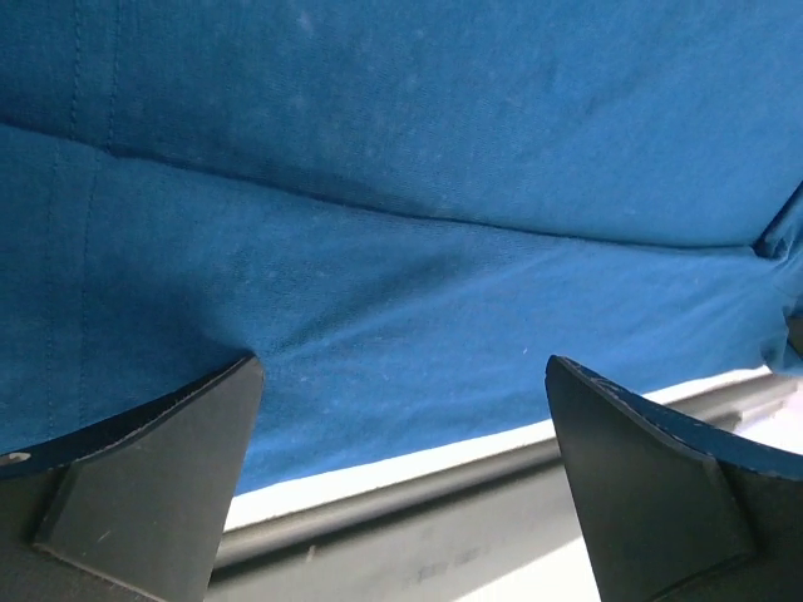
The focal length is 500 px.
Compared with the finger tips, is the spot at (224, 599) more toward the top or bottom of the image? Bottom
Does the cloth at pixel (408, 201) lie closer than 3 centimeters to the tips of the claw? No
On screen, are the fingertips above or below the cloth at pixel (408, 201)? Below
